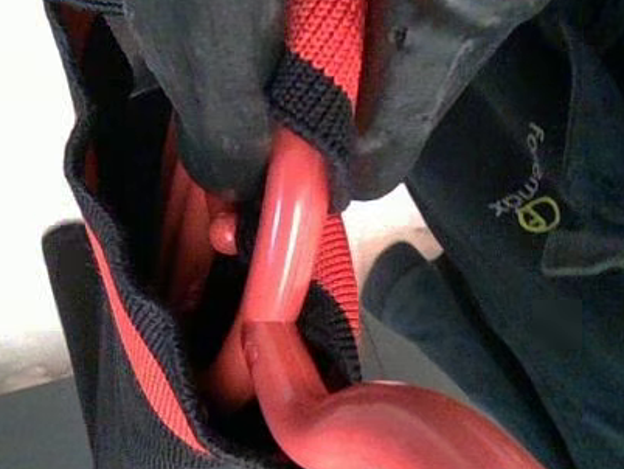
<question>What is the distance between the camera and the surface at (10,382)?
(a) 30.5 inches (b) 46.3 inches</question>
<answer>(b)</answer>
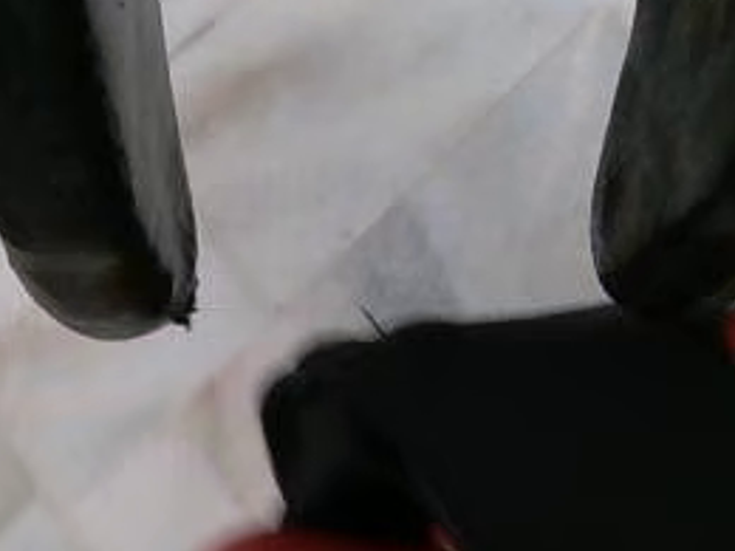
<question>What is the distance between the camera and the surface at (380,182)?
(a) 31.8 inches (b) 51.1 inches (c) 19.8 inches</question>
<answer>(a)</answer>
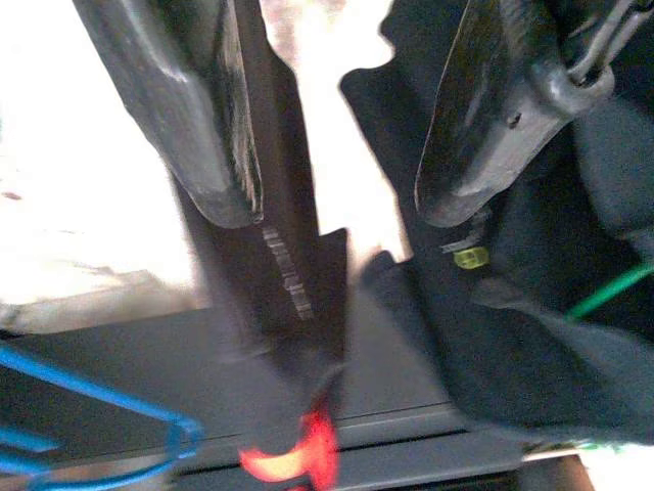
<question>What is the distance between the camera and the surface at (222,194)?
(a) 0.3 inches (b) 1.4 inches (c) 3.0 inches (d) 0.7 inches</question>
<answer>(c)</answer>
